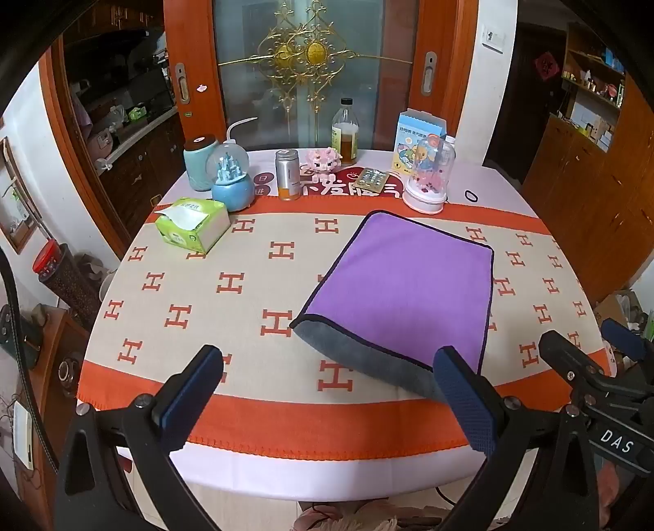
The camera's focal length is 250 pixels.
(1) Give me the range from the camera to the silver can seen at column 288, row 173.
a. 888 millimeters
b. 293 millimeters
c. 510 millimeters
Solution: c
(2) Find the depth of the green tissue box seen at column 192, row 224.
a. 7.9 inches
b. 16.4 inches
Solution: b
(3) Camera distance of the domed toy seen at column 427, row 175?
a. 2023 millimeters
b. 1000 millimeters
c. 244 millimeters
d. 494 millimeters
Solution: d
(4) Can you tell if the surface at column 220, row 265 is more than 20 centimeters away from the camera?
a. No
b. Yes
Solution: b
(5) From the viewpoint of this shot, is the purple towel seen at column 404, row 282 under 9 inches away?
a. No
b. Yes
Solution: a
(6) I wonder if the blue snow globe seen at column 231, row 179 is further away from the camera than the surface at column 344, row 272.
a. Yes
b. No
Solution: a
